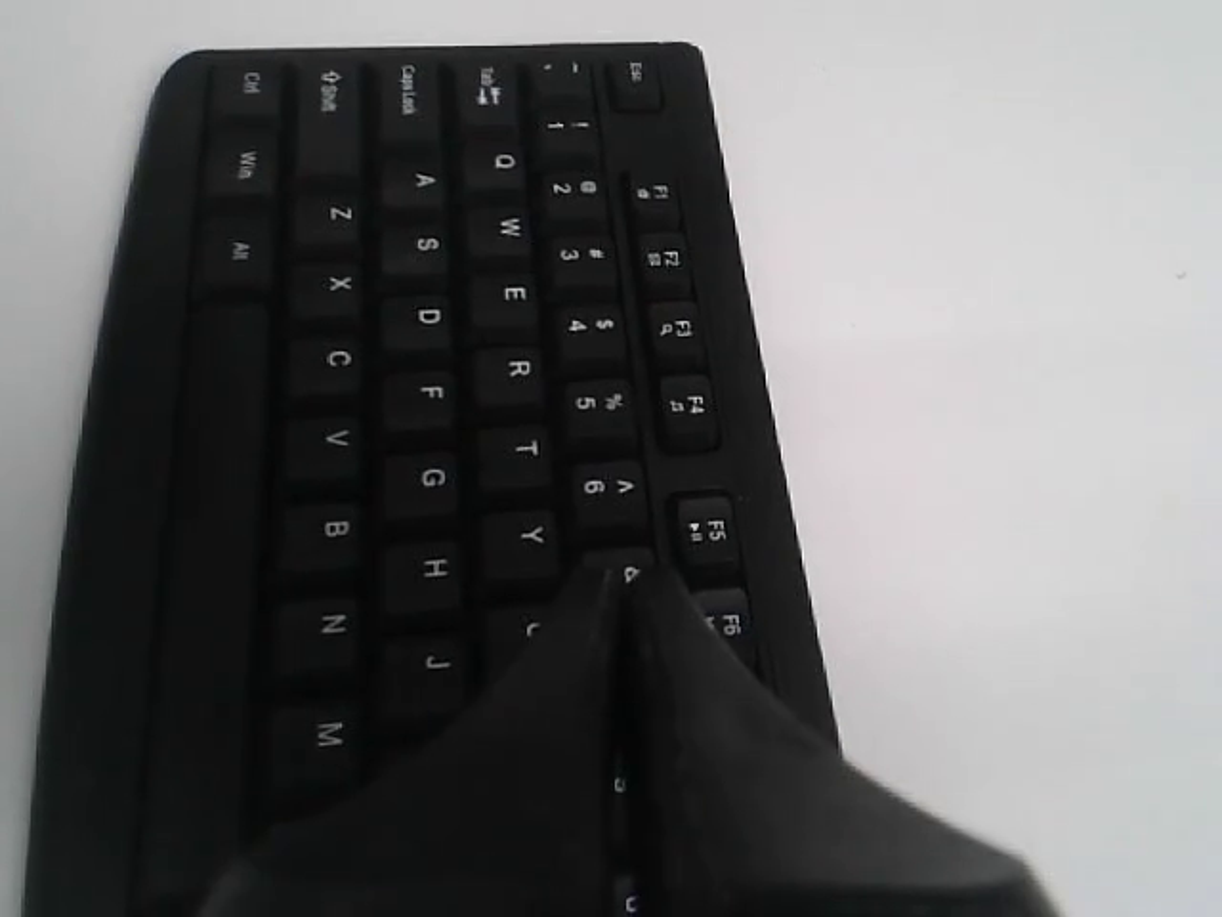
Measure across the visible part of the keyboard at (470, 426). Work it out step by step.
Real size ~ 14.4 cm
Edges: (71, 506), (760, 369)
Size in pixels = sqrt((760 - 71)**2 + (506 - 369)**2) = 702 px
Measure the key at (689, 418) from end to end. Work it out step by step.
Real size ~ 1.7 cm
Edges: (687, 378), (691, 452)
Size in pixels = sqrt((691 - 687)**2 + (452 - 378)**2) = 74 px
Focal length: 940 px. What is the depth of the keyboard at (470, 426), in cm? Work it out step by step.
Depth = focal length * real size / size in pixels = 940 * 14.4 / 702 = 19.3 cm
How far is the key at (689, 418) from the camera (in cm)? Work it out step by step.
Depth = focal length * real size / size in pixels = 940 * 1.7 / 74 = 21.6 cm
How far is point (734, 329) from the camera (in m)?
0.214
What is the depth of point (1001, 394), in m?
0.240
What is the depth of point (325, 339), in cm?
20.0
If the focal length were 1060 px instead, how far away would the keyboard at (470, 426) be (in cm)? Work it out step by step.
Depth = focal length * real size / size in pixels = 1060 * 14.4 / 702 = 21.7 cm
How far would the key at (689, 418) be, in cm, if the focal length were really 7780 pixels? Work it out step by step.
Depth = focal length * real size / size in pixels = 7780 * 1.7 / 74 = 178.7 cm
